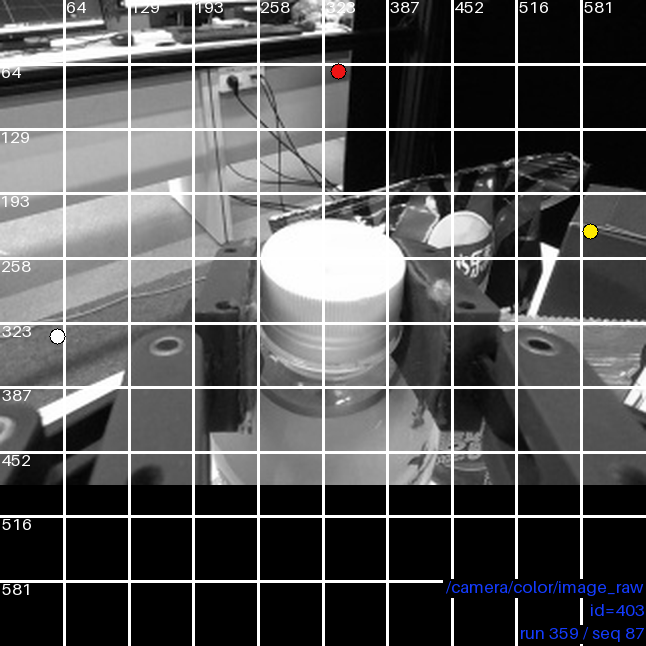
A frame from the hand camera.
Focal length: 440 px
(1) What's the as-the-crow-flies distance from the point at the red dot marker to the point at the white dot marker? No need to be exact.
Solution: Approx. 1.3 metres.
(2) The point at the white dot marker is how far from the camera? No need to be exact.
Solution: Approx. 1.2 metres.
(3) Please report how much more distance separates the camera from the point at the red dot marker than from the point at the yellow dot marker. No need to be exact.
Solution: Approx. 1.4 metres.
